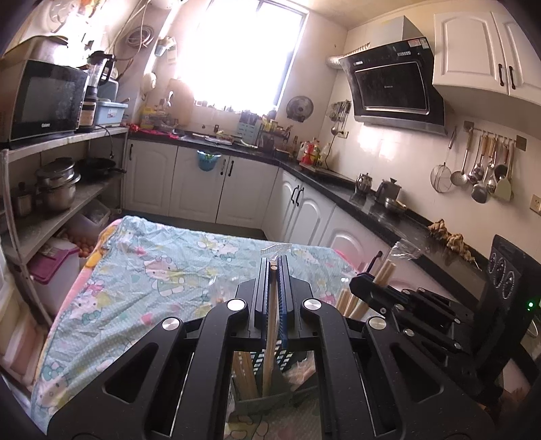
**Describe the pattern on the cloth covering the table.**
The cloth is pale blue with small printed figures scattered over it.

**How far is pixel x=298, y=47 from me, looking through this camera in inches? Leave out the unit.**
69.3

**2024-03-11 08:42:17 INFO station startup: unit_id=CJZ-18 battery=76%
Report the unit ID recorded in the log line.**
The unit ID is CJZ-18.

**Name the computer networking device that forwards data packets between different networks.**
A router

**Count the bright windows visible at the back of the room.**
One window

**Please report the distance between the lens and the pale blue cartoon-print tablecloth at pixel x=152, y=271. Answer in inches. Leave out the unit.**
15.7

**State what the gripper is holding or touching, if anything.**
It appears to be holding a thin, upright wooden stick.

